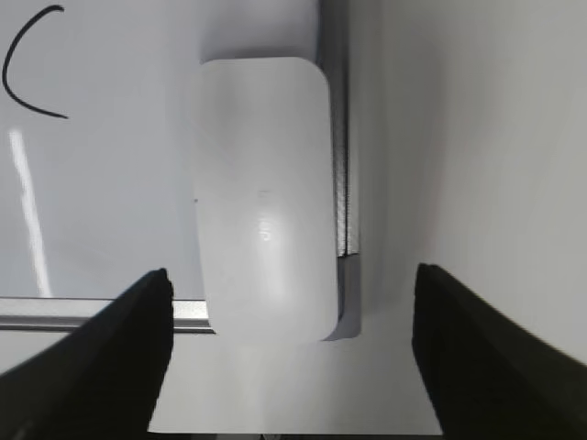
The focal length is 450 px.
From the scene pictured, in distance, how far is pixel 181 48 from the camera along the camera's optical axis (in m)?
0.221

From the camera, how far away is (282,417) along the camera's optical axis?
0.271 meters

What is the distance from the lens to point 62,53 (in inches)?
8.81

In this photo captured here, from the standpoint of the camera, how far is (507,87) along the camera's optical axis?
0.739ft

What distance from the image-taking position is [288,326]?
22.2 cm

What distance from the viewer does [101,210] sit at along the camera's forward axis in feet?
0.785

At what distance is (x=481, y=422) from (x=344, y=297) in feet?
0.509

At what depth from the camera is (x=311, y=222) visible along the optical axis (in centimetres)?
21.2

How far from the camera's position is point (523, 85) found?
225 millimetres

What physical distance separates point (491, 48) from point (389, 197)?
0.288 ft

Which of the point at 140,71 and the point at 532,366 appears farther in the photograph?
the point at 140,71

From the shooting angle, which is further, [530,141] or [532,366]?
[530,141]

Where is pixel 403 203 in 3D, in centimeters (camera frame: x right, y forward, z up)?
(5.7, 23.9, 0.0)

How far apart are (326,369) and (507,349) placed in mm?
198

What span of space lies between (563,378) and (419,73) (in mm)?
181

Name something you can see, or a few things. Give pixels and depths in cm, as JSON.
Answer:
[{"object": "eraser", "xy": [261, 197], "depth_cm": 21.1}]

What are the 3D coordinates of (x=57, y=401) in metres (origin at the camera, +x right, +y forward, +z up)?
(-0.034, 0.065, -0.029)

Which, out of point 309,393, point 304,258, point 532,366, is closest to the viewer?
point 532,366
